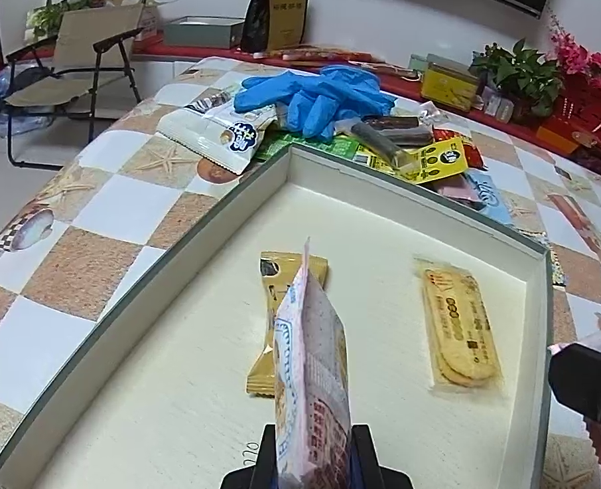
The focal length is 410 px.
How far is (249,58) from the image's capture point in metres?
1.31

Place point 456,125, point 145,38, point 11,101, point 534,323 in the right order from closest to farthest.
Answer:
point 534,323 < point 456,125 < point 11,101 < point 145,38

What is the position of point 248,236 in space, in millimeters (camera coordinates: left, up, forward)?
(34, 5, 268)

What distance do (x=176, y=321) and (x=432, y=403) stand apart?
14.2 cm

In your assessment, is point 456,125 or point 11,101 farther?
point 11,101

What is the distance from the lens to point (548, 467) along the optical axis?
16.8 cm

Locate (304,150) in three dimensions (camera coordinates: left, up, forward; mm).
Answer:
(-3, 71, 300)

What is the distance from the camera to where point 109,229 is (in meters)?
0.26

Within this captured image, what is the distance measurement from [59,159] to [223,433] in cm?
149.8

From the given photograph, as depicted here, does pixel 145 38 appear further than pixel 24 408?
Yes

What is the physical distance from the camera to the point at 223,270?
243mm

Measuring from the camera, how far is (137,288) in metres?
0.19

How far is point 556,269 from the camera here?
11.37 inches

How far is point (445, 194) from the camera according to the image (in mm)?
326

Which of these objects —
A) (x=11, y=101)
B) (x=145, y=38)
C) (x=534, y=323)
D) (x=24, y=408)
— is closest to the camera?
(x=24, y=408)

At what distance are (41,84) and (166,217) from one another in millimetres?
1478

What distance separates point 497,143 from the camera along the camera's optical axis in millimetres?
463

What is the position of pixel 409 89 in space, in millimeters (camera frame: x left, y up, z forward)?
(-349, 530, 1261)

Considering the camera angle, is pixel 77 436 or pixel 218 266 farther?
pixel 218 266

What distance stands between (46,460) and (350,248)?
21.8 centimetres

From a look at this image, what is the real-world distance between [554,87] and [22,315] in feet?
4.77

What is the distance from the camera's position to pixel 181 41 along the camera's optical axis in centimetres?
140.3

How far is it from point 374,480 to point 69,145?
1.67 metres
